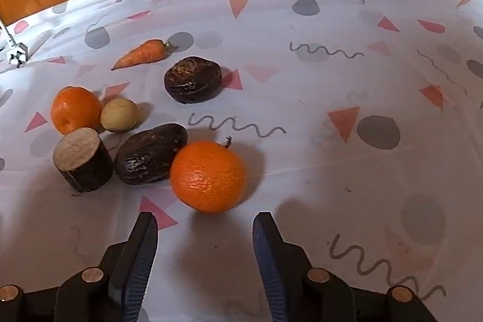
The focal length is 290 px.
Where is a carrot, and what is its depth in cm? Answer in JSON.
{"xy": [151, 51], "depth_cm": 26.0}
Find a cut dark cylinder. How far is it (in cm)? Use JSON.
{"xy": [83, 160], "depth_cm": 16.4}
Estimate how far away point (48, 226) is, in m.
0.164
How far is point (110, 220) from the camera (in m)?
0.161
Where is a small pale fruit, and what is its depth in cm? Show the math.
Pixel: (120, 115)
Edges: (120, 98), (120, 131)
Size in the image = 131 - 98 = 33 px
Actual size ≈ 2.4 cm
Depth = focal length * actual size / size in the image = 290 * 2.4 / 33 = 21.1 cm
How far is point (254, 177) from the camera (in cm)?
16.4
